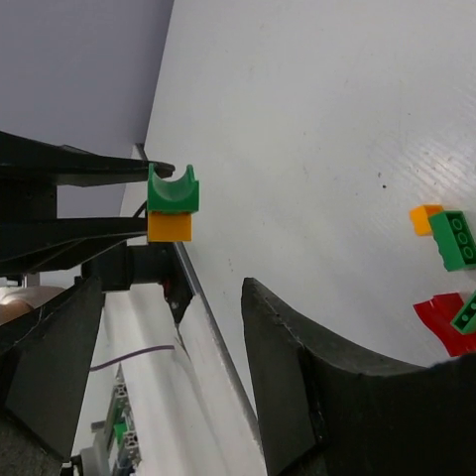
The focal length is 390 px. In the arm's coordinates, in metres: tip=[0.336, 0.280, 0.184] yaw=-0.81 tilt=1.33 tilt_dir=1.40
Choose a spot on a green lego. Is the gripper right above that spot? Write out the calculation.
Green lego: pixel (450, 230)
Spot straight below the gripper: (448, 272)
Offset right in the image ≈ 0.002 m
Offset up in the image ≈ 0.023 m
Image right, in the arm's axes = (cos(yaw), sin(yaw)) = (cos(-0.81), sin(-0.81)) = (0.689, -0.724)
Image up, in the arm's axes = (-sin(yaw), cos(yaw)) = (0.724, 0.689)
Move = offset right × image right + offset up × image up = 0.002 × (0.689, -0.724) + 0.023 × (0.724, 0.689) = (0.018, 0.014) m
New position = tip + move = (0.336, 0.280) + (0.018, 0.014) = (0.354, 0.294) m
Length of the move = √(0.018² + 0.014²) = 0.023 m
Lined up (within 0.02 m)? 0.023 ≥ 0.02, so no
